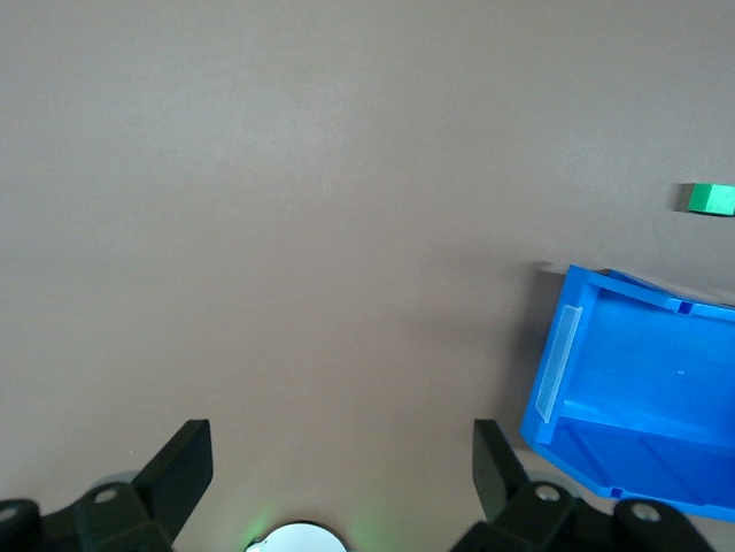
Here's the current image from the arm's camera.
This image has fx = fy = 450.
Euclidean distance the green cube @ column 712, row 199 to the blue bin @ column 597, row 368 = 26 cm
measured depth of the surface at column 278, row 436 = 67 cm
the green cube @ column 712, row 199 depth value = 54 cm
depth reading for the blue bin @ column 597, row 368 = 62 cm
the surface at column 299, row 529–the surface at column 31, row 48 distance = 77 cm
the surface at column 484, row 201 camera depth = 59 cm
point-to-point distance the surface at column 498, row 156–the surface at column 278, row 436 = 51 cm
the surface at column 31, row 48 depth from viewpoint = 57 cm
